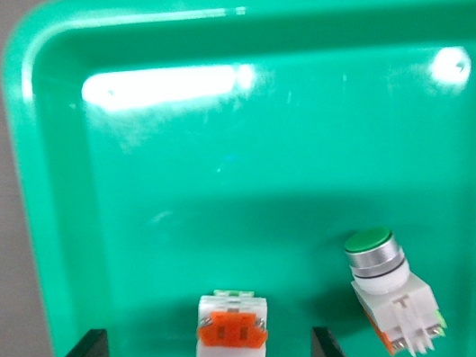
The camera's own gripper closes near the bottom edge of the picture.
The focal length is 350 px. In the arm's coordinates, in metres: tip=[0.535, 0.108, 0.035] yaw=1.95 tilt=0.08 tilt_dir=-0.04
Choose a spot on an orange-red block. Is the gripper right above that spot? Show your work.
Orange-red block: at (230, 342)
Where the gripper would land: (214, 332)
Offset right in the image ≈ 0.009 m
Offset up in the image ≈ -0.006 m
Image right, in the arm's axes = (cos(yaw), sin(yaw)) = (cos(1.95), sin(1.95)) = (-0.370, 0.929)
Image up, in the arm's axes = (-sin(yaw), cos(yaw)) = (-0.929, -0.370)
Move = offset right × image right + offset up × image up = 0.009 × (-0.370, 0.929) + (-0.006) × (-0.929, -0.370) = (0.002, 0.011) m
Target = tip + move = (0.535, 0.108) + (0.002, 0.011) = (0.537, 0.119) m
Length of the move = √(0.002² + 0.011²) = 0.011 m
Lined up (within 0.02 m)? 0.011 < 0.02, so yes
